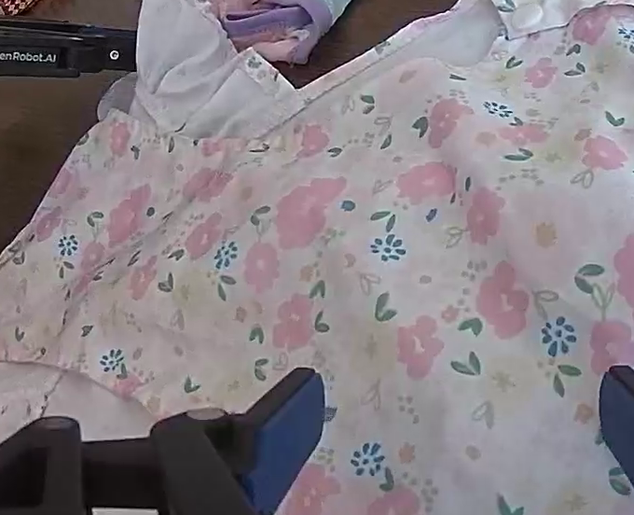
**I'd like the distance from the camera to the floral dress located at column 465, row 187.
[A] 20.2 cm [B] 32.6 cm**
A

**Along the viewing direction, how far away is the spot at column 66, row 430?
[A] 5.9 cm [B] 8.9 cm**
B

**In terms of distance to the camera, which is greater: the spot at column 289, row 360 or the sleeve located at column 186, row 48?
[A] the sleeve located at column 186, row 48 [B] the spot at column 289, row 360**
A

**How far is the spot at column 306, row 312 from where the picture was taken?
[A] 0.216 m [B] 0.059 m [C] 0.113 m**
A

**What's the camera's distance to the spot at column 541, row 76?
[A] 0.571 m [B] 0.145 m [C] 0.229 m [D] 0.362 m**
C

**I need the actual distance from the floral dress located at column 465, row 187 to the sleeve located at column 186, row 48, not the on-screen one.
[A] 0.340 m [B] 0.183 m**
B

